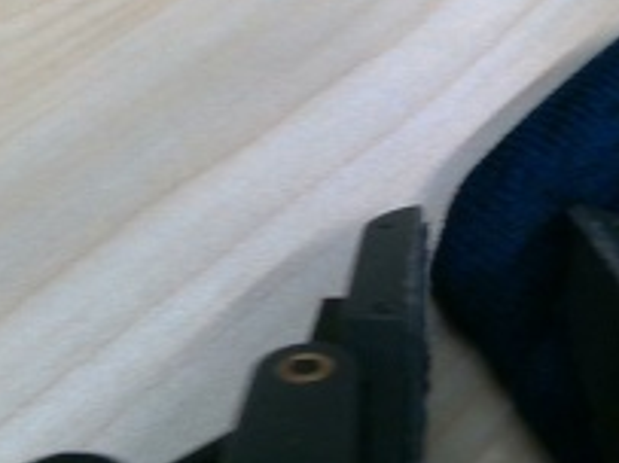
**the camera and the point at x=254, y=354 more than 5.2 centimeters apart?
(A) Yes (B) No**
(A) Yes

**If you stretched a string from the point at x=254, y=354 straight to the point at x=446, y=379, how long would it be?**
3.2 centimeters

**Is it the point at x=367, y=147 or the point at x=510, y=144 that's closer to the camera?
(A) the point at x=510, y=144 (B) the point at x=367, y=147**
(A) the point at x=510, y=144

